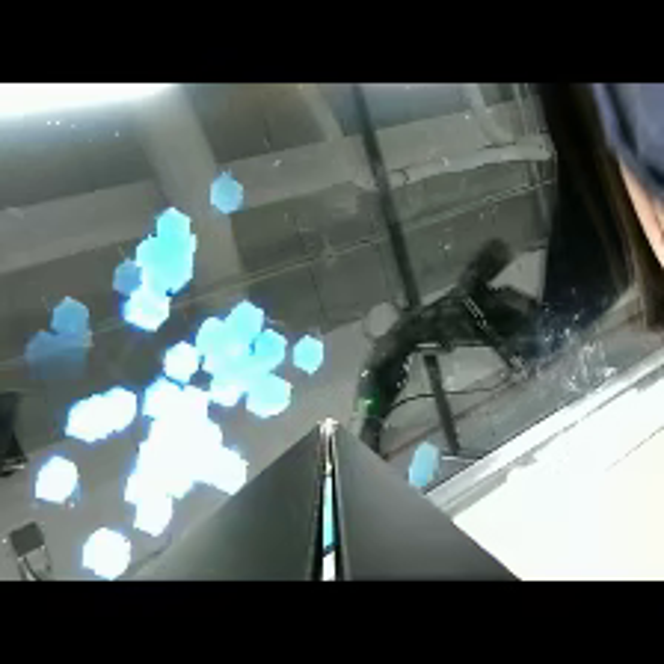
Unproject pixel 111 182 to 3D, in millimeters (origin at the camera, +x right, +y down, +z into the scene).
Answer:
(-88, -72, 315)

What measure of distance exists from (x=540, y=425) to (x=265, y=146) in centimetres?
25.6

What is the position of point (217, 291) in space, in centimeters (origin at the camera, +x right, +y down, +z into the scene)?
(-4.4, -2.5, 34.2)

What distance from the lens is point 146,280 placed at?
0.322 meters

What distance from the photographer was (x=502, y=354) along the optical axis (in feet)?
1.473

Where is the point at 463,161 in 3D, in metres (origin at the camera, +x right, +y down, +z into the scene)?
(0.095, -0.112, 0.437)

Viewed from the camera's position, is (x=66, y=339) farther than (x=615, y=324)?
No

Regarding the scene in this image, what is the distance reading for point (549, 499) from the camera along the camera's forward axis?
0.469 metres

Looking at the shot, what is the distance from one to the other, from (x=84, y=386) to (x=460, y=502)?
23.5cm

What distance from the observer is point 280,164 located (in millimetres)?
364

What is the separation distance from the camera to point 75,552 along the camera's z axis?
0.302m

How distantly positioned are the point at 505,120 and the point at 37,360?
0.327 m

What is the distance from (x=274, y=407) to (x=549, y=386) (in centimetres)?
21.2

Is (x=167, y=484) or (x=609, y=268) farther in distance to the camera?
(x=609, y=268)

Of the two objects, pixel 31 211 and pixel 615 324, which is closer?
pixel 31 211

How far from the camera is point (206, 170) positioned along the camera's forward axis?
1.118 feet

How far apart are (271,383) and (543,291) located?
0.713 feet

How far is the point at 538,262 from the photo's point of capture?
471 mm

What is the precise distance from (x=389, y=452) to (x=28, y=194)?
22.6 centimetres

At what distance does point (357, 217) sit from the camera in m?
0.390

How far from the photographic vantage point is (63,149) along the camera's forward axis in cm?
30.4
